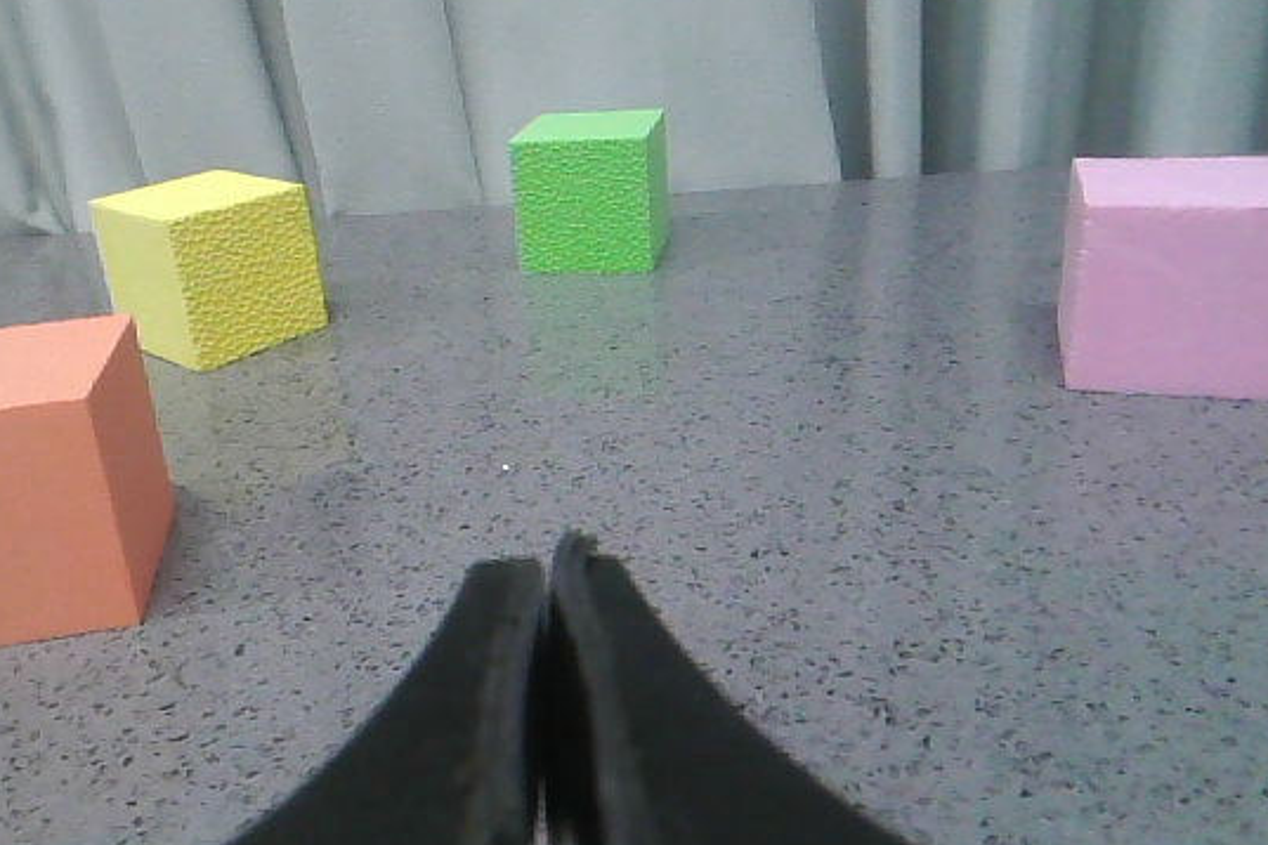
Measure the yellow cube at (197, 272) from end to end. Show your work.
Real span ≈ 8.3 cm
Endpoints: (112, 294), (314, 243)
Span in the image = √((314 − 112)² + (294 − 243)²) = 208 px
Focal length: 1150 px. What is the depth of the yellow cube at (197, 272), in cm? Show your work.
Distance from the camera = focal length × real span ÷ span in the image = 1150 × 8.3 ÷ 208 = 45.9 cm
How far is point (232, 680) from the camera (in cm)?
26.2
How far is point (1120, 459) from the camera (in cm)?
32.2
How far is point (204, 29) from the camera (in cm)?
61.2
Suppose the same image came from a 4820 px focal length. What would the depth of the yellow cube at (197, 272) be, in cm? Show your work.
Distance from the camera = focal length × real span ÷ span in the image = 4820 × 8.3 ÷ 208 = 192.3 cm
